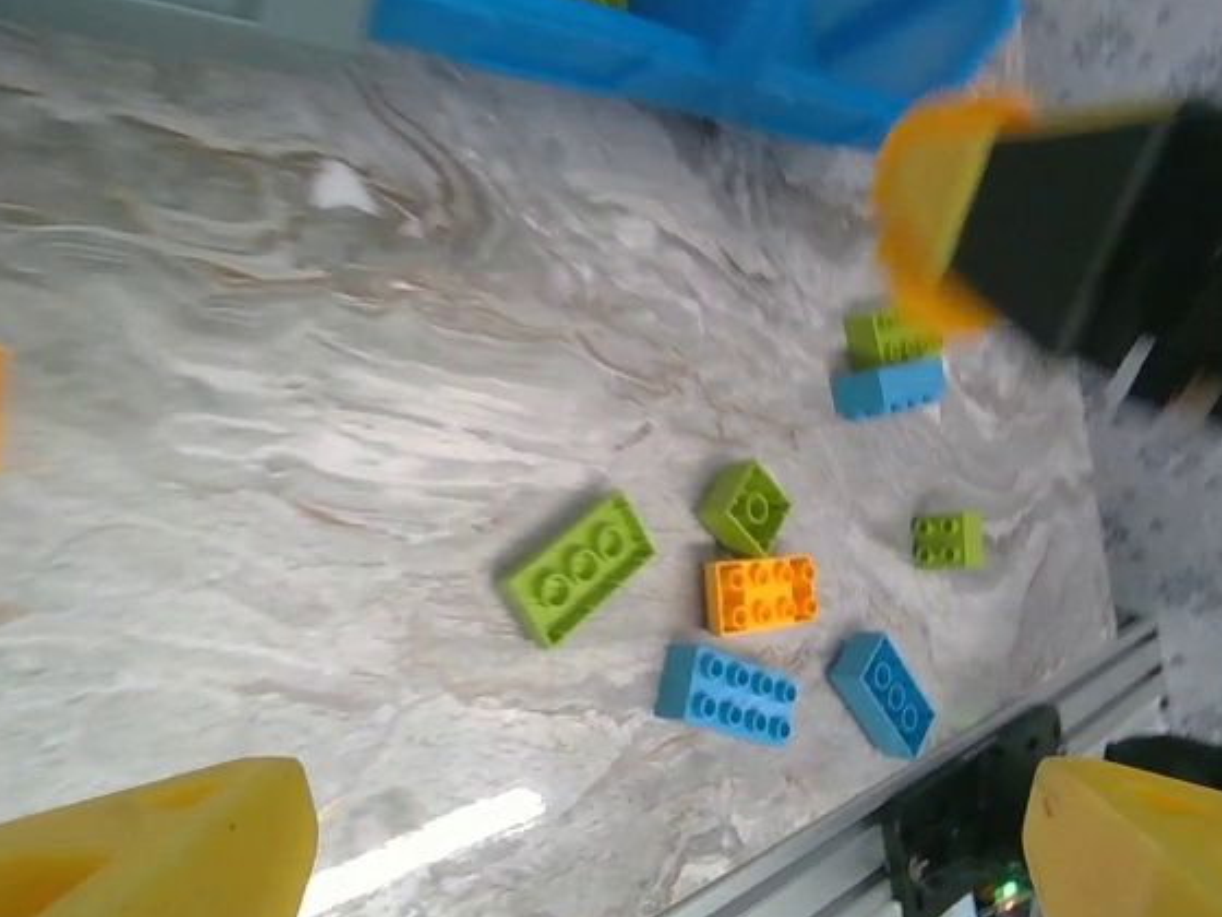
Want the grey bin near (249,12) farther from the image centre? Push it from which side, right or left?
right
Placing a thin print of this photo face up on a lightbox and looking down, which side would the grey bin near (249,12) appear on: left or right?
left
